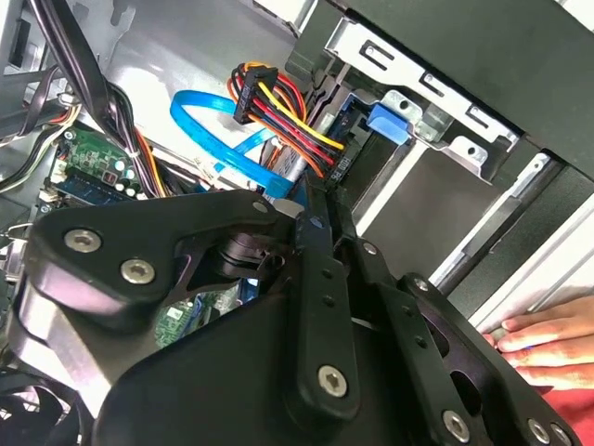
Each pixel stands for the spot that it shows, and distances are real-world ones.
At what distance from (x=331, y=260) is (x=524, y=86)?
0.314 feet

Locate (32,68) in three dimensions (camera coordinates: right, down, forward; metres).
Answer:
(-0.194, -0.111, 0.267)

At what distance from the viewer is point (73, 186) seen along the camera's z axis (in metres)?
0.284

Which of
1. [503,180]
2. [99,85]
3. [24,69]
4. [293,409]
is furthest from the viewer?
[24,69]

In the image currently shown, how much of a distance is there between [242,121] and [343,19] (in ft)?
0.201

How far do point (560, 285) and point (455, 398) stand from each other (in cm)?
40.3

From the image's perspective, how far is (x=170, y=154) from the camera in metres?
0.312

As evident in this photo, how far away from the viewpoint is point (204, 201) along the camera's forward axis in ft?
0.339

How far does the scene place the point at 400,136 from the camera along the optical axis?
0.145 meters

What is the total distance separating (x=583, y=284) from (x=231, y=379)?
1.498 ft

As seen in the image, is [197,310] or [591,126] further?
[197,310]

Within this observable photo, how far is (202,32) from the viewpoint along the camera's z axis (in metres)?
0.273

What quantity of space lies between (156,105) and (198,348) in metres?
0.273

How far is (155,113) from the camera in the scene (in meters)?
0.298

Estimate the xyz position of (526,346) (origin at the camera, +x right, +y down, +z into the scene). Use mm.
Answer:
(238, 129, 374)

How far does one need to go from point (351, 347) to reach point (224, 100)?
146 mm

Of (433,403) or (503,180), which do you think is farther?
(503,180)

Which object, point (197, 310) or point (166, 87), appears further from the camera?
point (197, 310)

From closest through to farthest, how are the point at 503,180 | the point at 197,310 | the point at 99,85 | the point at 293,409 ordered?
the point at 293,409 < the point at 503,180 < the point at 99,85 < the point at 197,310

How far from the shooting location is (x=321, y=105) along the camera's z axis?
19.2cm

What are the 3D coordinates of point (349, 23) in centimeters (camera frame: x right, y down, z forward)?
(1.8, -6.6, 12.2)

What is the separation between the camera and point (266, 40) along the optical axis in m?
0.278

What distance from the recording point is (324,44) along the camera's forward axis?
12.5 centimetres
